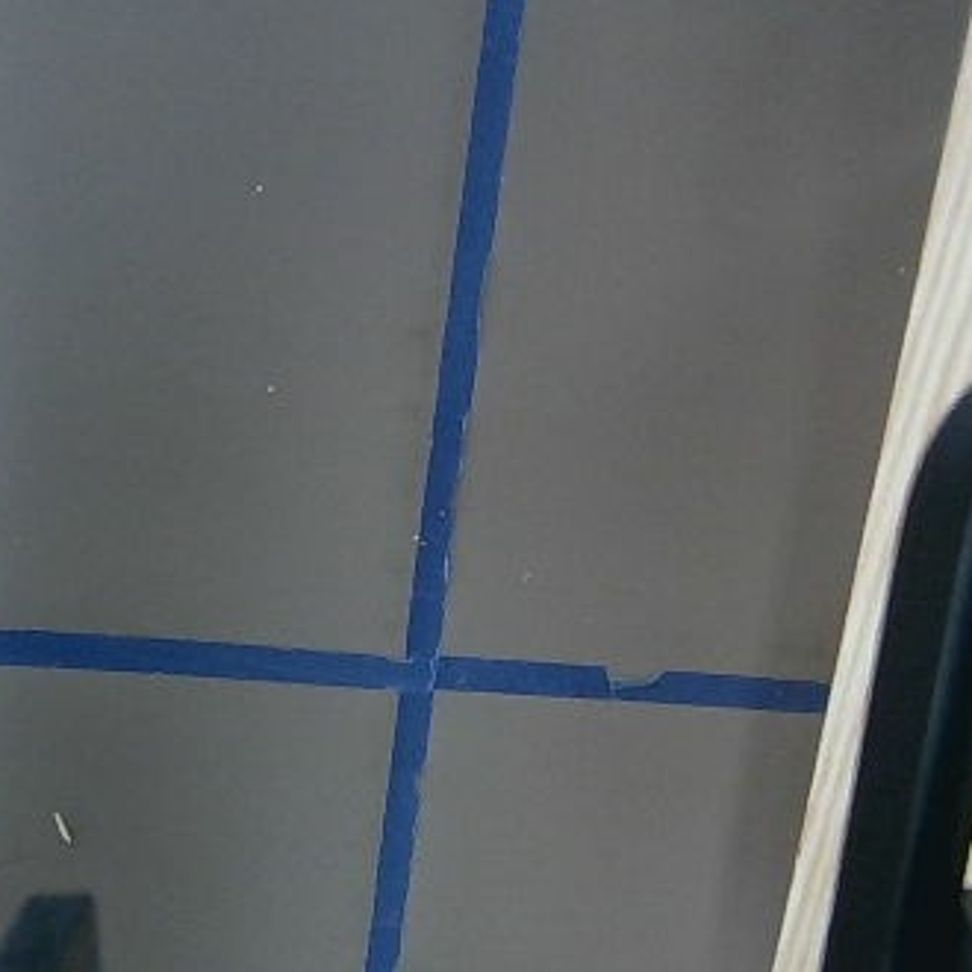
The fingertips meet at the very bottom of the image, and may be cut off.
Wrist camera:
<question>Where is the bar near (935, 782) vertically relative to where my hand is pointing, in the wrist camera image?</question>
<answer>Up 0.027 meters</answer>
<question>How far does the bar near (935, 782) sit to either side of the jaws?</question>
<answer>Right 0.038 meters</answer>
